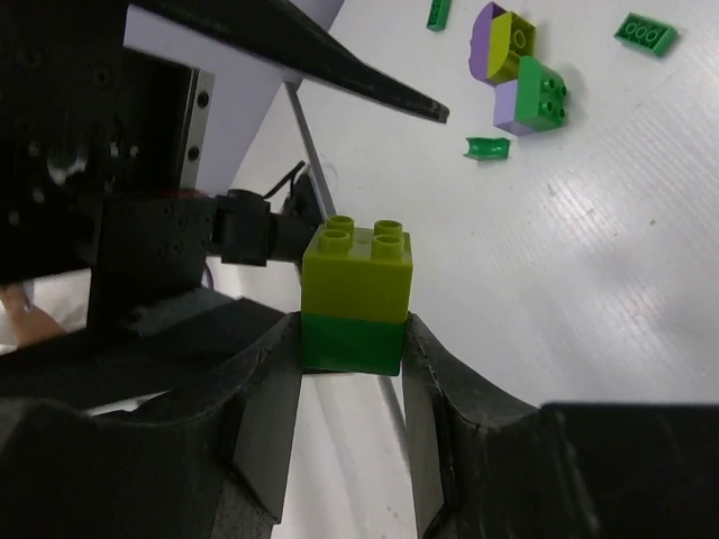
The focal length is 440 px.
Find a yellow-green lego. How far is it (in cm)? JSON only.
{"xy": [355, 268], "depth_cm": 12.5}
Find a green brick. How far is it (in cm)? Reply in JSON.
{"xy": [345, 345], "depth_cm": 13.5}
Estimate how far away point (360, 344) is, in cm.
13.4
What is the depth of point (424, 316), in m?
0.426
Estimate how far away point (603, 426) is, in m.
0.033
